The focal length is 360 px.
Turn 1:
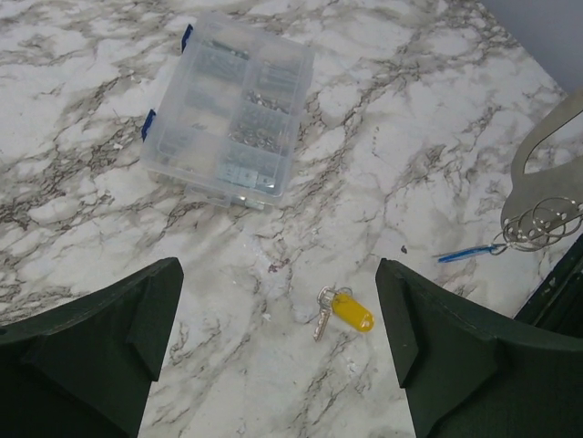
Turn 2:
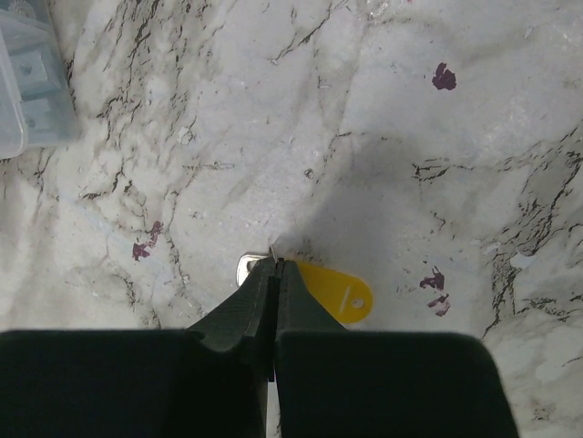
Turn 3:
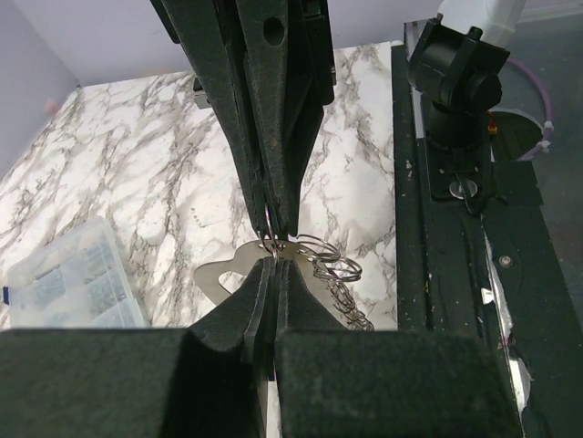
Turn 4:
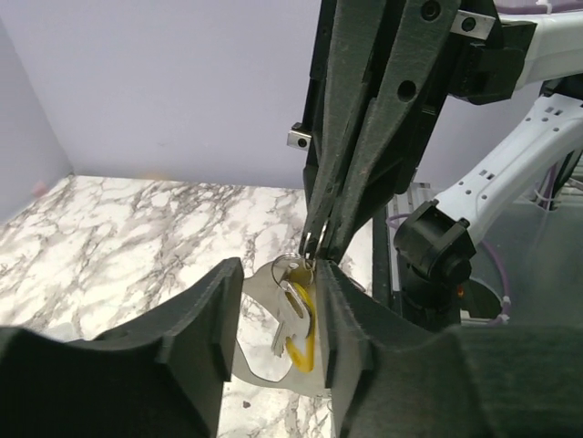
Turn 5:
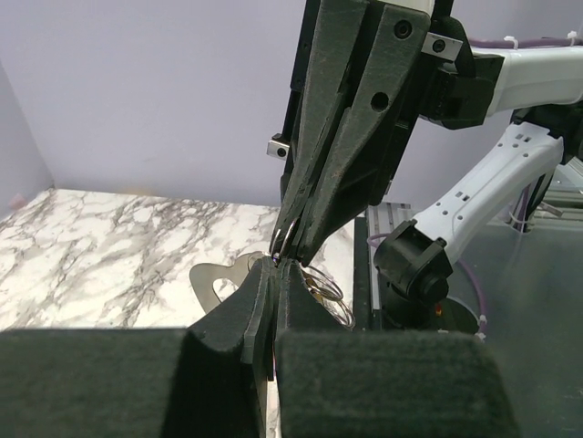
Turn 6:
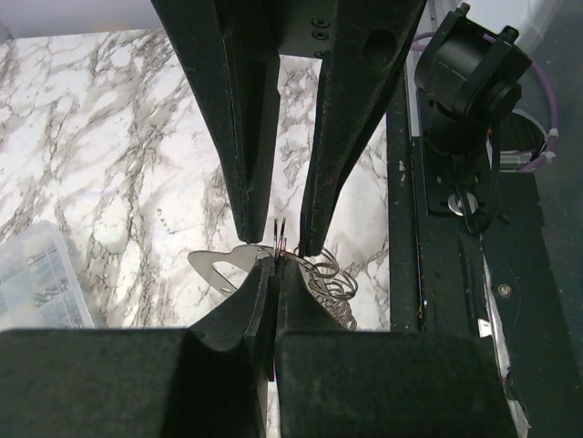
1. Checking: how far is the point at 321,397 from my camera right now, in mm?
30 mm.
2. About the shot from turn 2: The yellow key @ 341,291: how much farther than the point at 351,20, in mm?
24 mm.
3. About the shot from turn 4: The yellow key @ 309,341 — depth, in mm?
160 mm.
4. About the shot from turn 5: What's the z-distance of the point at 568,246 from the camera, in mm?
650 mm.
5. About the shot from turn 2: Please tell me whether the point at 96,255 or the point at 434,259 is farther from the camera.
The point at 96,255.
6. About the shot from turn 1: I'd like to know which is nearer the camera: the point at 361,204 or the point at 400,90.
The point at 361,204.
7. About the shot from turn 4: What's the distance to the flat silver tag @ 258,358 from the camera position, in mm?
448 mm.
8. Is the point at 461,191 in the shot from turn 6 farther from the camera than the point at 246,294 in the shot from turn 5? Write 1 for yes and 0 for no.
1
